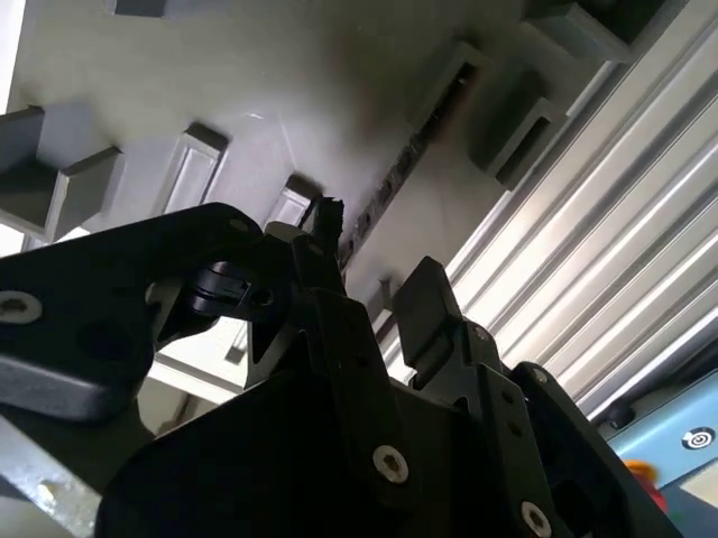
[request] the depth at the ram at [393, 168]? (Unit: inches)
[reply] 7.7
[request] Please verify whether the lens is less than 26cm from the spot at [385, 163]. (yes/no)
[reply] yes
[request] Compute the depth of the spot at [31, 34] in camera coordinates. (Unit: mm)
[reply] 175
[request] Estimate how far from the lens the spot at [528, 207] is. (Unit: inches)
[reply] 8.5
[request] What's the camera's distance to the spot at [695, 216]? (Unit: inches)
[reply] 8.6
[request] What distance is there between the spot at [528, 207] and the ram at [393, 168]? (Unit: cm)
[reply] 7.2
